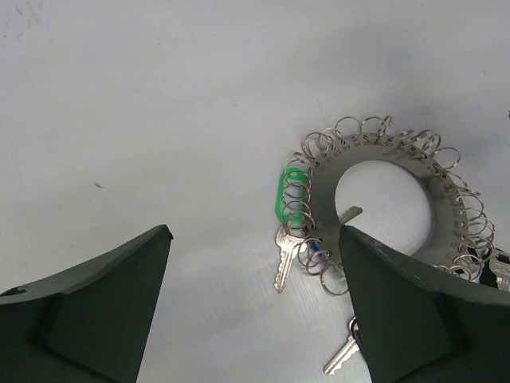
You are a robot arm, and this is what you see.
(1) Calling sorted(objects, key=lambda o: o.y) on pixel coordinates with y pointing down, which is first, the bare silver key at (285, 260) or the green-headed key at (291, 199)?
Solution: the green-headed key
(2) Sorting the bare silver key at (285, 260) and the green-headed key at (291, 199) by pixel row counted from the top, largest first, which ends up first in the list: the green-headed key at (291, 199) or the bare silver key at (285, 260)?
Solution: the bare silver key
